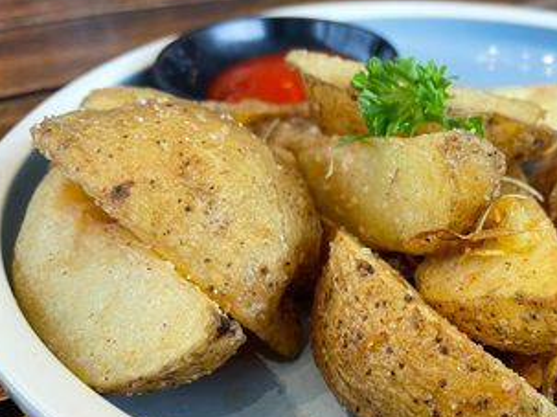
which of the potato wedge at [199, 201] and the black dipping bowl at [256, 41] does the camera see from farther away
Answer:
The black dipping bowl
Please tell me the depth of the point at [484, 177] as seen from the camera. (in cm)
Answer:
35.6 cm
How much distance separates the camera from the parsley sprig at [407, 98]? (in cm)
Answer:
37.5 cm
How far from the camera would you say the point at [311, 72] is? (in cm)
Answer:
40.1 cm
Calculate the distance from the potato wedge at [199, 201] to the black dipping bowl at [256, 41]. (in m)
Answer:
0.198 m
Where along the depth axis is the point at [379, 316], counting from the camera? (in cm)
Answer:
34.2 cm
